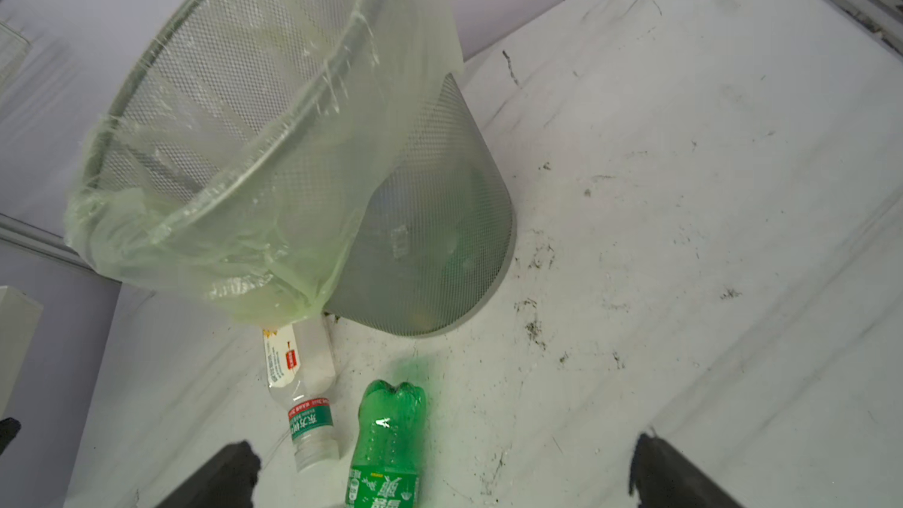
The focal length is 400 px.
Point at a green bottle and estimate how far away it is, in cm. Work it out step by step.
Position in the image: (392, 410)
Edge pixels: (347, 486), (416, 496)
Size in pixels = sqrt((416 - 347)**2 + (496 - 486)**2) = 70 px
Actual size ~ 5.7 cm
Depth = focal length * actual size / size in pixels = 400 * 5.7 / 70 = 32.6 cm
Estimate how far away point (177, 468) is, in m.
0.521
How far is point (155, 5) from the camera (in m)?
0.481
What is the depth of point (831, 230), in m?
0.302
